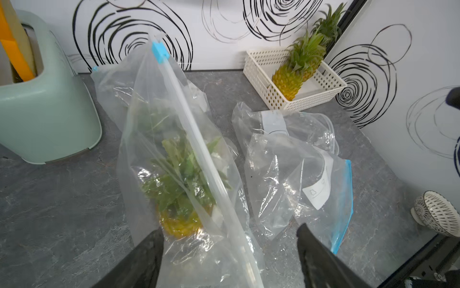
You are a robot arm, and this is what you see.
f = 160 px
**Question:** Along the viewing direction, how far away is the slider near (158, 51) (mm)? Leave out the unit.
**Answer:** 131

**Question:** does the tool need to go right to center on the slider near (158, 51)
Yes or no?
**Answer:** No.

